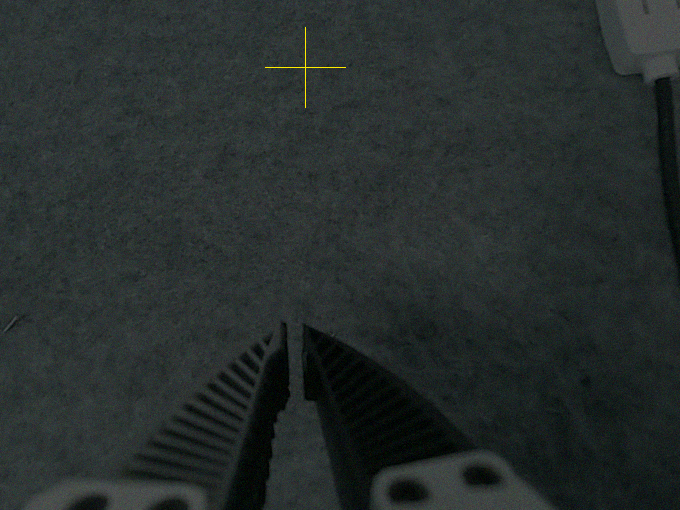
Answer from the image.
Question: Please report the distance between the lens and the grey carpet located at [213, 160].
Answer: Along the camera's viewing axis, the grey carpet located at [213, 160] is 175 mm out.

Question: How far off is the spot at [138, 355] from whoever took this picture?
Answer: The spot at [138, 355] has a depth from the camera of 161 mm.

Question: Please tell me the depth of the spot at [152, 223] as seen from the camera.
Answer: Along the camera's viewing axis, the spot at [152, 223] is 172 mm out.

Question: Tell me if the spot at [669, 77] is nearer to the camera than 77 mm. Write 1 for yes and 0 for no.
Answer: 0

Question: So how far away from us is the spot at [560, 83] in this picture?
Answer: The z-distance from the camera to the spot at [560, 83] is 165 mm.

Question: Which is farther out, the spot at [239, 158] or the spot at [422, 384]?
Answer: Of the spot at [239, 158] and the spot at [422, 384], the more remote from the camera is the spot at [239, 158].

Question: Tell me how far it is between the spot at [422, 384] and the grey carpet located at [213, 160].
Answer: The direct distance between the spot at [422, 384] and the grey carpet located at [213, 160] works out to 105 mm.

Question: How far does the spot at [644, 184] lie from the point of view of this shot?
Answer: Relative to the camera, the spot at [644, 184] sits at a depth of 156 mm.

